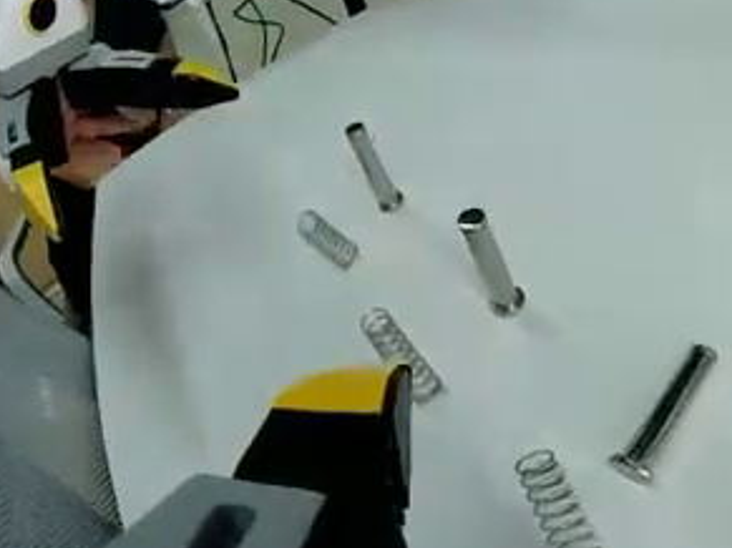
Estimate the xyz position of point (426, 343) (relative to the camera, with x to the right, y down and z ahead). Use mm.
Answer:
(28, 33, 256)

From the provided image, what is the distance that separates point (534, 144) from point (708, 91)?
0.13m

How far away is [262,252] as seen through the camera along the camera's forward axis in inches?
14.29

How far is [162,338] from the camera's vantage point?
346 mm

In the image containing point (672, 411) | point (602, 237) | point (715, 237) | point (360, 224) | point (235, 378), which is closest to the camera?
point (672, 411)

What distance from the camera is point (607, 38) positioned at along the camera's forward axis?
0.39 m

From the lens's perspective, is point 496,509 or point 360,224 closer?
point 496,509

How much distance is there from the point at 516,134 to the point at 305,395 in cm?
28.9

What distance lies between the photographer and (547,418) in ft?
0.66

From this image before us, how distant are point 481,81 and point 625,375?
0.30 meters

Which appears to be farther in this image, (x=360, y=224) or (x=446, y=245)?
(x=360, y=224)

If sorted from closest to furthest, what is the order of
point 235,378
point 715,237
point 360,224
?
point 715,237, point 235,378, point 360,224

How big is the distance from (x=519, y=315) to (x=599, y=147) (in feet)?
0.44

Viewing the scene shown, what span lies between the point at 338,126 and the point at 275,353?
230mm

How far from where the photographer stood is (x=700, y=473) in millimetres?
156

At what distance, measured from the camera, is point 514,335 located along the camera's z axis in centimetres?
23.6

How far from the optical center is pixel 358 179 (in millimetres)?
380

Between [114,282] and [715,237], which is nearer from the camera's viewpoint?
[715,237]

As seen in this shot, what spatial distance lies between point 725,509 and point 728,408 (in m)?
0.04

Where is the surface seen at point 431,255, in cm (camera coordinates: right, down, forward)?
(3.6, -1.1, 29.6)

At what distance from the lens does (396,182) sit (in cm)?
35.9

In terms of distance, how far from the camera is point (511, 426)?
0.680 ft

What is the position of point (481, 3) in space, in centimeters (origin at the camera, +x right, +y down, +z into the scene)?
(12.1, -30.9, 54.7)
